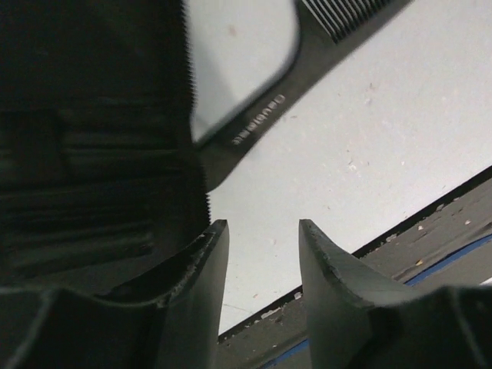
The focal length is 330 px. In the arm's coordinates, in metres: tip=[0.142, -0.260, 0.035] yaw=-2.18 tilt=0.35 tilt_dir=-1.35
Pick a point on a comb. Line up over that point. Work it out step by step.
Comb: at (339, 22)
Going straight down, the gripper lands at: (249, 190)
Gap right in the picture ~ 0.039 m
Gap up in the picture ~ 0.079 m
Picture right, in the arm's axes = (cos(yaw), sin(yaw)) = (cos(-2.18), sin(-2.18)) = (-0.572, -0.820)
Picture up, in the arm's axes = (-sin(yaw), cos(yaw)) = (0.820, -0.572)
Move = gap right * picture right + gap up * picture up = 0.039 * (-0.572, -0.820) + 0.079 * (0.820, -0.572) = (0.042, -0.077) m
Target = tip + move = (0.142, -0.260) + (0.042, -0.077) = (0.184, -0.337) m
Distance to move = sqrt(0.042**2 + (-0.077)**2) = 0.088 m
Lined up before moving (within 0.02 m)? 0.088 >= 0.02, so no
